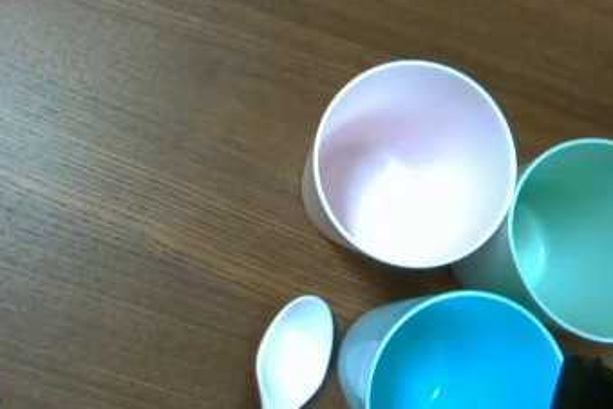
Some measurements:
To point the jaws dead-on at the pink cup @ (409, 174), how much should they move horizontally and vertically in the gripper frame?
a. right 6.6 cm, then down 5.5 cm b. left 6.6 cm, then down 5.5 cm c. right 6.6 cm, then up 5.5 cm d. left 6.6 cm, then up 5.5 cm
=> a. right 6.6 cm, then down 5.5 cm
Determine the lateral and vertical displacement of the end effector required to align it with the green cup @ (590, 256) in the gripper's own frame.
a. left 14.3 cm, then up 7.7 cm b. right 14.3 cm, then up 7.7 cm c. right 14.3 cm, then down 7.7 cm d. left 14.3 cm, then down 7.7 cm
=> c. right 14.3 cm, then down 7.7 cm
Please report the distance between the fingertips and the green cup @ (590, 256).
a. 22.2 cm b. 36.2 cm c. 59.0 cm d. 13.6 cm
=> a. 22.2 cm
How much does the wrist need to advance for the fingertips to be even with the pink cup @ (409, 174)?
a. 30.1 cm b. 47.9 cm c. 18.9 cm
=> c. 18.9 cm
